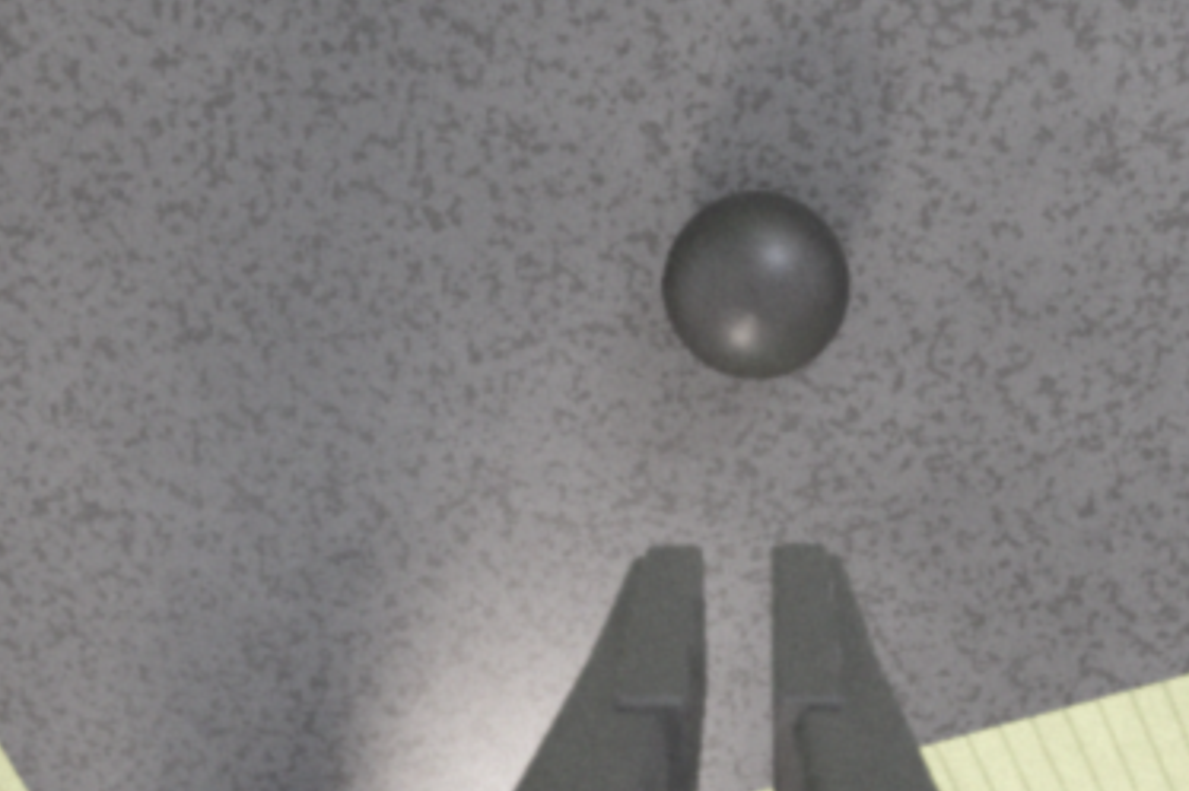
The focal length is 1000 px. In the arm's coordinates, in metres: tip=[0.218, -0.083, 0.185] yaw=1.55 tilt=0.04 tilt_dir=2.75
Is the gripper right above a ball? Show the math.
Ball: at (755, 284)
Spot straight below the gripper: (745, 354)
Gap right in the picture ≈ 0.002 m
Gap up in the picture ≈ 0.014 m
Picture right, in the arm's axes = (cos(yaw), sin(yaw)) = (cos(1.55), sin(1.55)) = (0.021, 1.000)
Picture up, in the arm's axes = (-sin(yaw), cos(yaw)) = (-1.000, 0.021)
Move = gap right * picture right + gap up * picture up = 0.002 * (0.021, 1.000) + 0.014 * (-1.000, 0.021) = (-0.014, 0.002) m
New position = tip + move = (0.218, -0.083) + (-0.014, 0.002) = (0.204, -0.081) m
Distance to move = sqrt((-0.014)^2 + 0.002^2) = 0.014 m
Lined up (within 0.02 m)? 0.014 < 0.02, so yes
